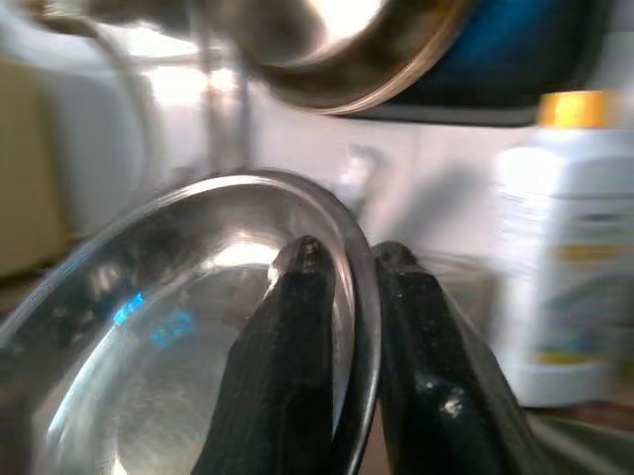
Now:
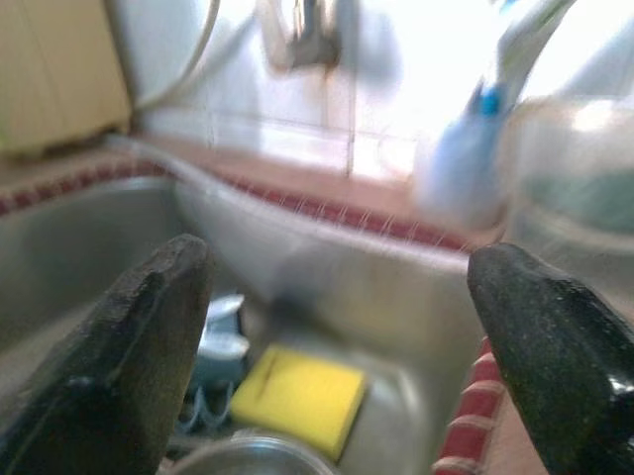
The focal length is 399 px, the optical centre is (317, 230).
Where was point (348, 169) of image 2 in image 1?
hidden
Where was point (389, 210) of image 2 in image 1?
hidden
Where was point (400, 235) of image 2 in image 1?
hidden
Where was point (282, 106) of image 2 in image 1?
hidden
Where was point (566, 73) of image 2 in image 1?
[384, 233]
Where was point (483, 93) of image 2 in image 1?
hidden
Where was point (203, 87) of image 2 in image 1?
hidden
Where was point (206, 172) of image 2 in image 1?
hidden
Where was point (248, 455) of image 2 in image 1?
out of view
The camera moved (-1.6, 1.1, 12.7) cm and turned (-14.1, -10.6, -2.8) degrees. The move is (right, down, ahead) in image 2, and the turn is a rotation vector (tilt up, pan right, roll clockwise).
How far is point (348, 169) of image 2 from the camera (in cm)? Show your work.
In image 1: hidden, so can't triangulate
Estimated depth: about 38.8 cm
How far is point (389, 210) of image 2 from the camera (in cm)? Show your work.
In image 1: hidden, so can't triangulate
Estimated depth: about 31.6 cm
